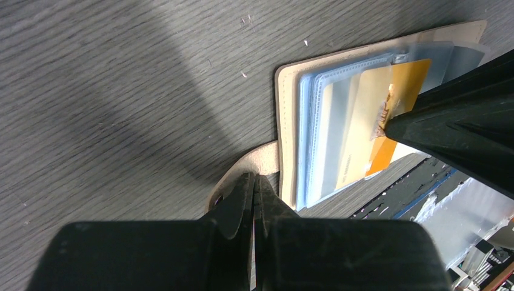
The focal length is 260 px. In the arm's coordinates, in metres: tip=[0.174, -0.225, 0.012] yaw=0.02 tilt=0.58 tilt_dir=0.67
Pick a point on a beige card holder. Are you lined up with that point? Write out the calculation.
Beige card holder: pixel (272, 157)
Spot straight below the gripper: (249, 176)
Offset right in the image ~ 0.013 m
Offset up in the image ~ 0.010 m
Image right, in the arm's axes = (cos(yaw), sin(yaw)) = (cos(0.02), sin(0.02)) = (1.000, 0.020)
Image up, in the arm's axes = (-sin(yaw), cos(yaw)) = (-0.020, 1.000)
Move = offset right * image right + offset up * image up = 0.013 * (1.000, 0.020) + 0.010 * (-0.020, 1.000) = (0.013, 0.010) m
New position = tip + move = (0.174, -0.225) + (0.013, 0.010) = (0.187, -0.215) m
Length of the move = sqrt(0.013**2 + 0.010**2) = 0.016 m
Lined up (within 0.02 m)? 0.016 < 0.02, so yes
